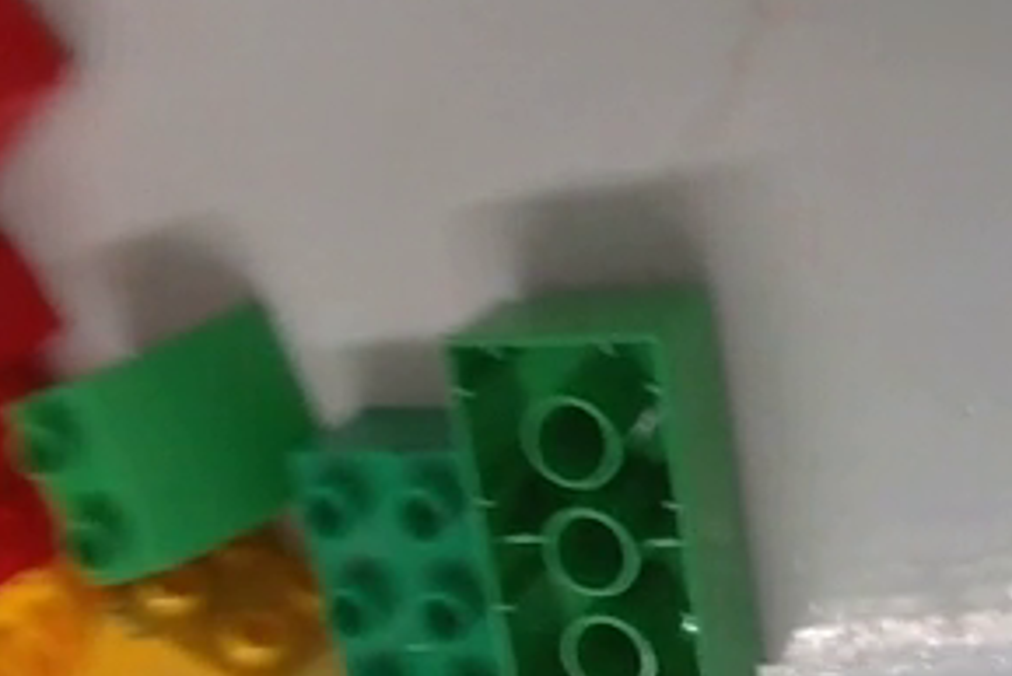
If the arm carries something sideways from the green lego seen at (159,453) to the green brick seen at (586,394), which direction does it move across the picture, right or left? right
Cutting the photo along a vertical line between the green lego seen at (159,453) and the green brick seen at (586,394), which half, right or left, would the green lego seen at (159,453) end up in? left
